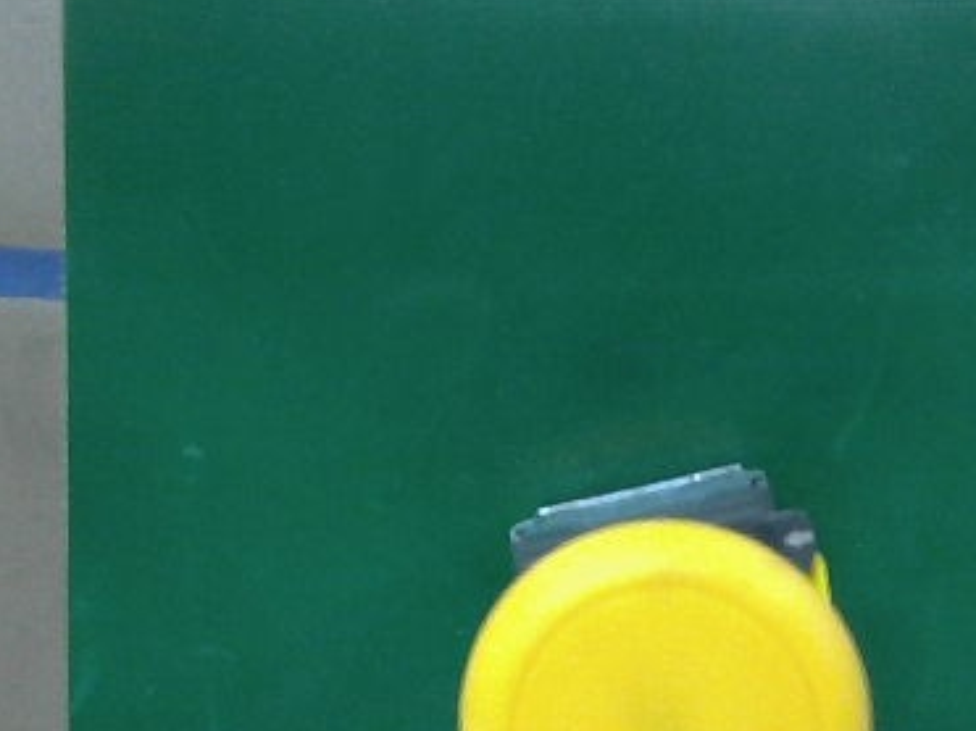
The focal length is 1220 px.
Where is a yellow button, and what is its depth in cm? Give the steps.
Location: (669, 698)
Endpoints: (461, 724), (869, 724)
Apparent span = 869 - 461 = 408 px
True span ~ 4.9 cm
Depth = focal length * true span / apparent span = 1220 * 4.9 / 408 = 14.7 cm
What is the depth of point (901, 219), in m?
0.179
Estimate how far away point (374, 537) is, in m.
0.184
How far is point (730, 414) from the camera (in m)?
0.182
